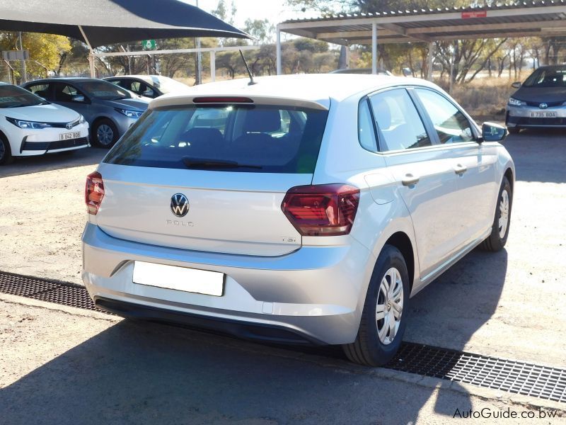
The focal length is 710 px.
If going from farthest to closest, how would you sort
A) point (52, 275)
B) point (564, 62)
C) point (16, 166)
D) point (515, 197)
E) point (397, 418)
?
point (564, 62), point (16, 166), point (515, 197), point (52, 275), point (397, 418)

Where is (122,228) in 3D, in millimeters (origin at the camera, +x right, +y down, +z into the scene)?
(-883, 87, 3904)

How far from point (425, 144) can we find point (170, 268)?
6.34 ft

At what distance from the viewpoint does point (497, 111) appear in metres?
22.4

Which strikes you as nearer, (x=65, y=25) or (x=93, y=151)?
(x=93, y=151)

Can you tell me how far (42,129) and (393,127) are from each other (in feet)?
31.7

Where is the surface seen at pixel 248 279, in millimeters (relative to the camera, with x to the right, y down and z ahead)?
(-168, 328, 3488)

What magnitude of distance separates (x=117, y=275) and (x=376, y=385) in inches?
59.7

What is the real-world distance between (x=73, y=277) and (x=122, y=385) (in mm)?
2155

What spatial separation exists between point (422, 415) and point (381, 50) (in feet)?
103

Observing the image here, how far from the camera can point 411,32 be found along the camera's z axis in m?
22.5

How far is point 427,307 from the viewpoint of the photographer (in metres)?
4.99

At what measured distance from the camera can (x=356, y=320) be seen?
3648mm

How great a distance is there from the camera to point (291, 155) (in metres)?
3.58

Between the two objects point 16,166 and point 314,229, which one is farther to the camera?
point 16,166

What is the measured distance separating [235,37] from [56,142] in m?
7.14

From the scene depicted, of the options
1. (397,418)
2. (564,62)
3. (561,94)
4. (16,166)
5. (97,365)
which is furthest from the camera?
(564,62)

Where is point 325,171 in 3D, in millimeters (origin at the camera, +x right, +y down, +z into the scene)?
(212, -201, 3521)

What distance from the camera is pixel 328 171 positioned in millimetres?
3533

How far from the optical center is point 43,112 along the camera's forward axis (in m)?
12.9

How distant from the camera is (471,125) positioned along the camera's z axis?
18.5 feet

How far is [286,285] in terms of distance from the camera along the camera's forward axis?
3.45 meters

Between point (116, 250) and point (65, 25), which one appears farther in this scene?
point (65, 25)
